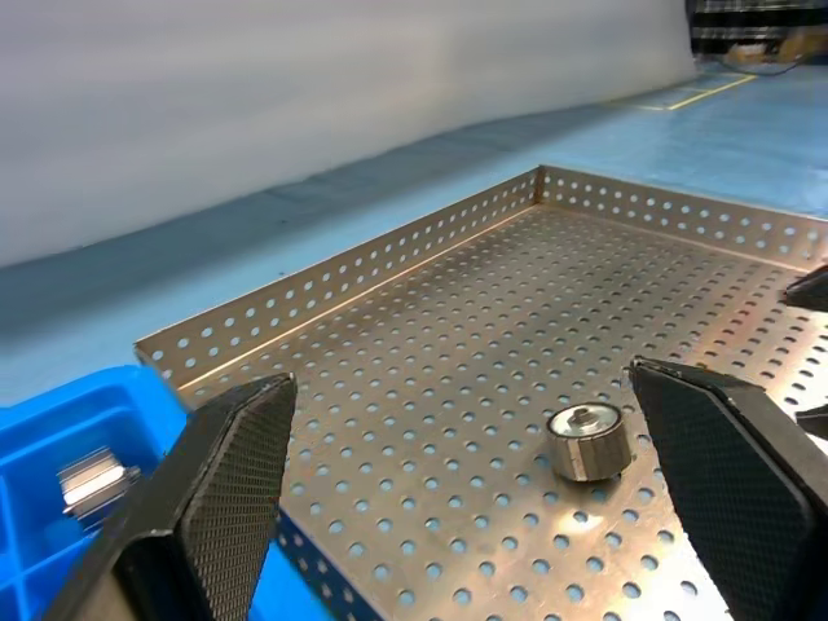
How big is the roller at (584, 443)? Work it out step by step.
Real size ≈ 3.5 cm
Endpoints: (548, 451), (626, 435)
Apparent size = √((626 − 548)² + (451 − 435)²) = 80 px
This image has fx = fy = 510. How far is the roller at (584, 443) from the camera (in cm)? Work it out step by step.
Depth = focal length × real size / apparent size = 510 × 3.5 / 80 = 22.3 cm
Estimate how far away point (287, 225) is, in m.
0.50
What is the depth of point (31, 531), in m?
0.20
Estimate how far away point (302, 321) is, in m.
0.36
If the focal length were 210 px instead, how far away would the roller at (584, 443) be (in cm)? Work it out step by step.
Depth = focal length × real size / apparent size = 210 × 3.5 / 80 = 9.2 cm
